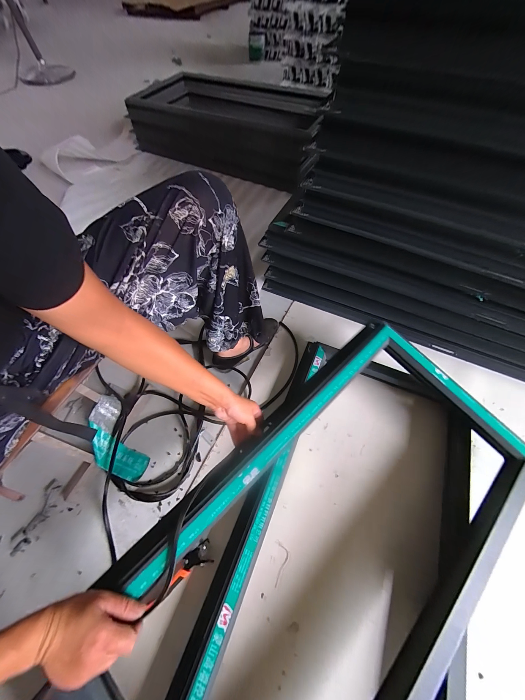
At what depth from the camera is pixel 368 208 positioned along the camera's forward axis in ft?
1.763

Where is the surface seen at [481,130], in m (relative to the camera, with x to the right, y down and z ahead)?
(0.331, -0.332, 0.368)

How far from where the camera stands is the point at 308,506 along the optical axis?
58.1cm

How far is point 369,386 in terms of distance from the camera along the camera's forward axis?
2.316ft

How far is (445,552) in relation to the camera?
488 mm

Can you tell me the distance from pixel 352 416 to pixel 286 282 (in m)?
0.482

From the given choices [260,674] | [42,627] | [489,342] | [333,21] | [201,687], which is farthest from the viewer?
[333,21]

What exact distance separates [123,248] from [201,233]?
0.367 ft

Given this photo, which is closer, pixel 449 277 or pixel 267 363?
pixel 449 277

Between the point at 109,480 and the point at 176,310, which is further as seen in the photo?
the point at 109,480

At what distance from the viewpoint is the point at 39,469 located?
1.971 feet

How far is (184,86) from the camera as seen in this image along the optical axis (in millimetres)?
1652

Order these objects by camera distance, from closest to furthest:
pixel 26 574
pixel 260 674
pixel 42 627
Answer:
pixel 42 627, pixel 260 674, pixel 26 574

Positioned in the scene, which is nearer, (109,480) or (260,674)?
(260,674)

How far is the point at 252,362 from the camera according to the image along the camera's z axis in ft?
2.530

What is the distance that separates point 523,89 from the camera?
12.51 inches

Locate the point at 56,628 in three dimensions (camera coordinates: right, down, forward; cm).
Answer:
(-26.1, 35.3, 30.7)

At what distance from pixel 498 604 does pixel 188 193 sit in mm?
970

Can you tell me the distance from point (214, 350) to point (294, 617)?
23.17 inches

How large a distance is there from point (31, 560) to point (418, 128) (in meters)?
1.146

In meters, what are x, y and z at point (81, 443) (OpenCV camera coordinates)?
(-0.448, 0.230, 0.601)

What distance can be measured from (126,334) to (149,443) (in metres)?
0.430

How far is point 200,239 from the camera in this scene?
0.362 m
